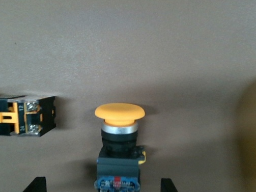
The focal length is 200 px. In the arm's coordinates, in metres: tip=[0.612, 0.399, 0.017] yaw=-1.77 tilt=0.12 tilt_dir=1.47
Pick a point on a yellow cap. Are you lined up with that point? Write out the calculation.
Yellow cap: at (120, 112)
Where the gripper would land: (106, 183)
Error right in the picture ≈ 0.013 m
Error up in the picture ≈ 0.060 m
Picture right, in the arm's axes = (cos(yaw), sin(yaw)) = (cos(-1.77), sin(-1.77)) = (-0.198, -0.980)
Picture up, in the arm's axes = (-sin(yaw), cos(yaw)) = (0.980, -0.198)
Move = error right × picture right + error up × picture up = 0.013 × (-0.198, -0.980) + 0.060 × (0.980, -0.198) = (0.056, -0.025) m
Target = tip + move = (0.612, 0.399) + (0.056, -0.025) = (0.668, 0.374) m
Distance to move = √(0.056² + (-0.025)²) = 0.061 m
Lined up (within 0.02 m)? 0.061 ≥ 0.02, so no
